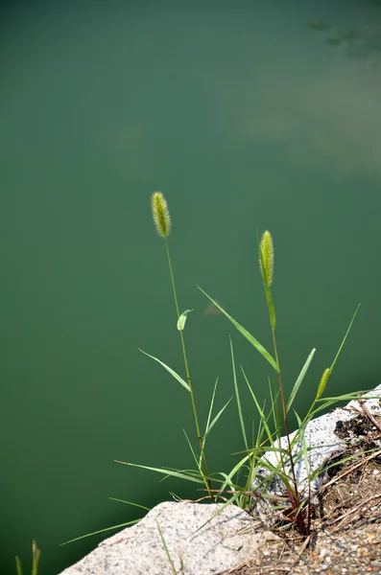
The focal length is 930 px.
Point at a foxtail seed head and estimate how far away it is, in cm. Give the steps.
Position in the image: (267, 258)
Edges: (266, 230), (267, 287)
Apparent size = √((267 − 266)² + (287 − 230)²) = 57 px
True size ≈ 5.4 cm
Depth = focal length × true size ÷ apparent size = 930 × 5.4 ÷ 57 = 88.1 cm
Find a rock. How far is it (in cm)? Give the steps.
Position in the image: (178, 541)
Edges: (61, 574), (274, 536)
Apparent size = √((274 − 61)² + (574 − 536)²) = 216 px
True size ≈ 22.8 cm
Depth = focal length × true size ÷ apparent size = 930 × 22.8 ÷ 216 = 98.2 cm
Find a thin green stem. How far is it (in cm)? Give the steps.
Position in the image: (189, 379)
Edges: (164, 238), (212, 500)
Apparent size = √((212 − 164)² + (500 − 238)²) = 266 px
True size ≈ 32.0 cm
Depth = focal length × true size ÷ apparent size = 930 × 32.0 ÷ 266 = 111.9 cm
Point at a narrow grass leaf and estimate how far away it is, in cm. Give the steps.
Position in the image: (238, 397)
Edges: (229, 336), (247, 448)
Apparent size = √((247 − 229)² + (448 − 336)²) = 113 px
True size ≈ 12.9 cm
Depth = focal length × true size ÷ apparent size = 930 × 12.9 ÷ 113 = 106.2 cm
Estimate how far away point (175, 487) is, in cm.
128.1
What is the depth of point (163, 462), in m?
1.32
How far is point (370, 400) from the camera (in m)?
1.15
